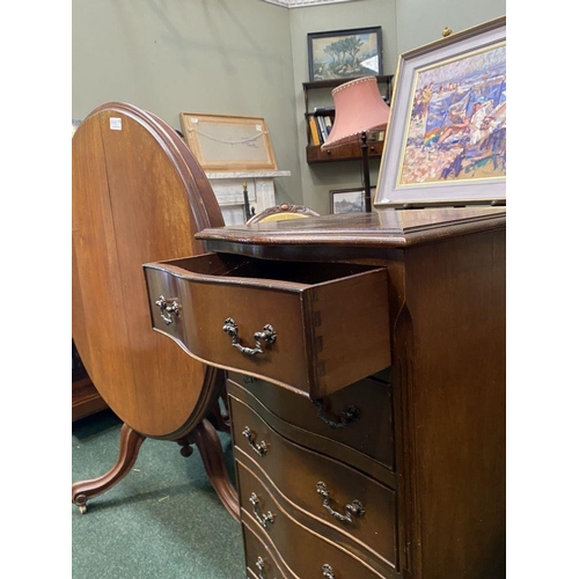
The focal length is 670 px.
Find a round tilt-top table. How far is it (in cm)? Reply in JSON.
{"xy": [110, 286], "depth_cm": 202.4}
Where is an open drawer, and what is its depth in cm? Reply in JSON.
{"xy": [276, 316], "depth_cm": 117.3}
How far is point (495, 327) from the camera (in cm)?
137.4
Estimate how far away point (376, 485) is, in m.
1.317
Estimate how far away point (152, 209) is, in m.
1.811
